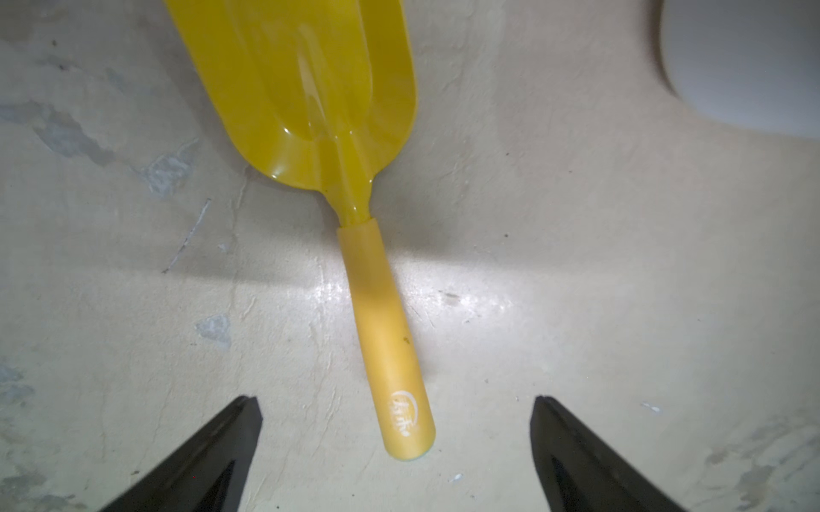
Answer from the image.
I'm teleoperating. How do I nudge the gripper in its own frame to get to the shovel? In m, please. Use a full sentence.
In gripper coordinates, the offset from the fingertips to the shovel is 0.031 m to the left, 0.096 m up and 0.051 m forward.
